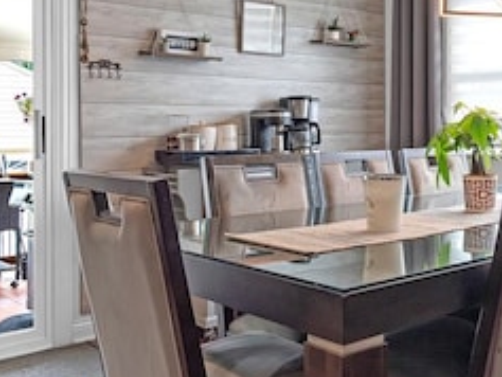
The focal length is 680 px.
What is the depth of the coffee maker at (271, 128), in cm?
422.3
